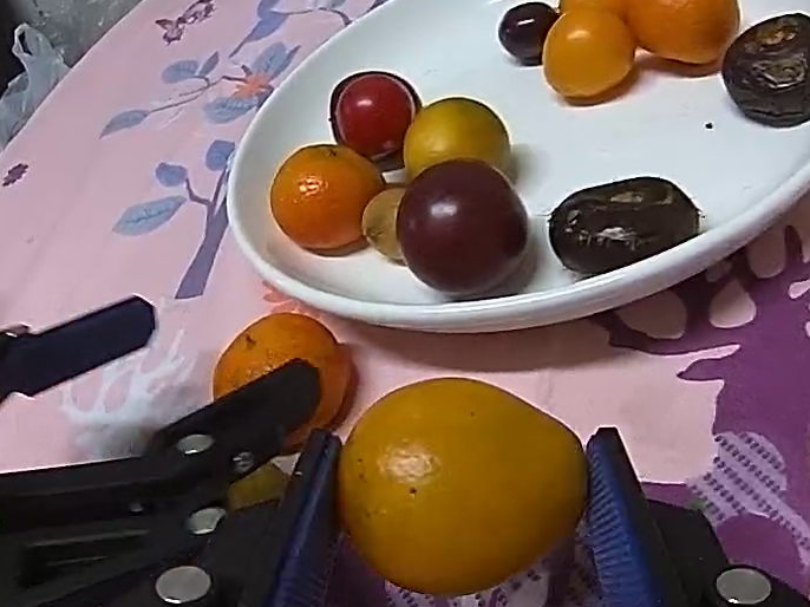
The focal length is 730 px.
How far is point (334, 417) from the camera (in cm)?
22.4
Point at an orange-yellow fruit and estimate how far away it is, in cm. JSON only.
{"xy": [320, 188], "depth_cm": 25.5}
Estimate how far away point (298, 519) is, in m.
0.093
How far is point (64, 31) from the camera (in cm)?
115.9
